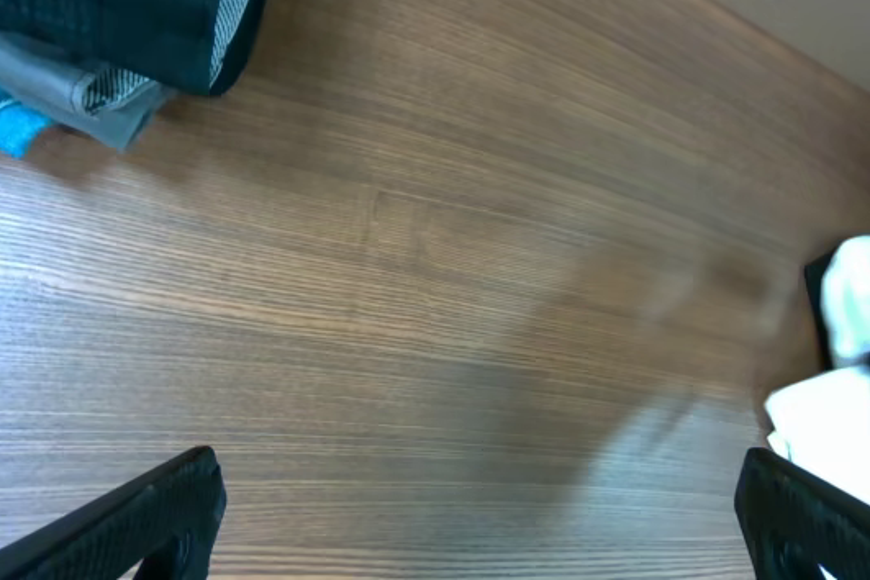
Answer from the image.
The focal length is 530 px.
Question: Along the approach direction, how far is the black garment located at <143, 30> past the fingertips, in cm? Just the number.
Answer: 14.0

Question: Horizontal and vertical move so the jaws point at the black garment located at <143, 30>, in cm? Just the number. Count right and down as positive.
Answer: [-12.2, -7.2]

